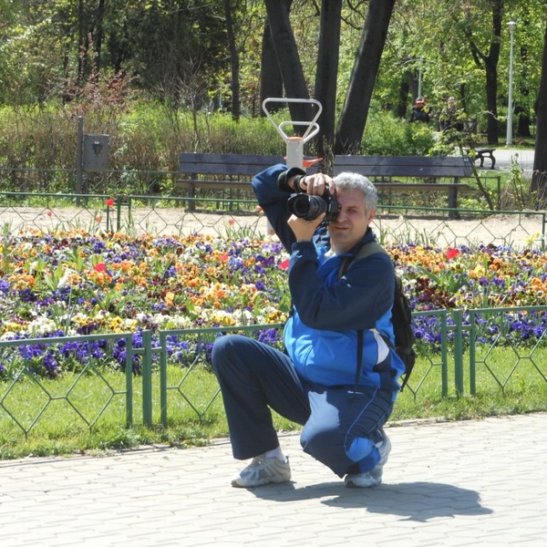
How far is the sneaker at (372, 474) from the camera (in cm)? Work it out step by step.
Edge pixels: (388, 437), (346, 486)
Real size across the view ≈ 23.2 cm
Size in pixels = √((388 - 346)² + (486 - 437)²) = 65 px
Focal length ≈ 2680 px
Distance = focal length · real size / size in pixels = 2680 · 23.2 / 65 = 956.6 cm
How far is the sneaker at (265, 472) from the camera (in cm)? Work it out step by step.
Edge pixels: (231, 481), (291, 472)
Real size across the view ≈ 21.6 cm
Size in pixels = √((291 - 231)² + (481 - 472)²) = 61 px
Distance = focal length · real size / size in pixels = 2680 · 21.6 / 61 = 949.0 cm
